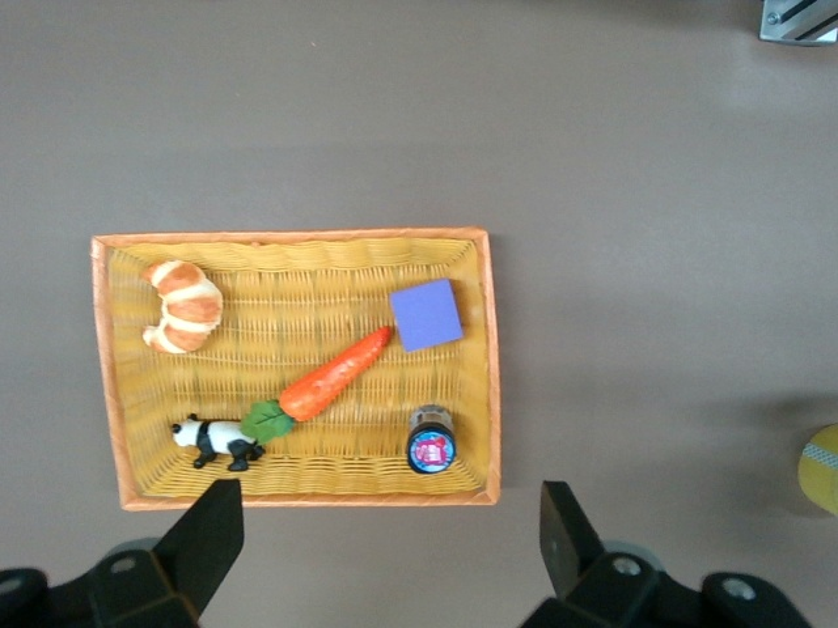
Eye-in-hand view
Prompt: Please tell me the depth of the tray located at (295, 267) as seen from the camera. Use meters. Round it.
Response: Close to 0.54 meters.

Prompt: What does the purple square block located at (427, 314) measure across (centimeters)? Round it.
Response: I'd say 6 centimeters.

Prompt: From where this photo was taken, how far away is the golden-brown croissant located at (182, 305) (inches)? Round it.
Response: It's about 20 inches away.

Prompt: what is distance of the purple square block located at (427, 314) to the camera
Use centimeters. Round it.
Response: 50 centimeters, roughly.

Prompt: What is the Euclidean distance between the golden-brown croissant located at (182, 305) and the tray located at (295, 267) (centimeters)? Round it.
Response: approx 12 centimeters

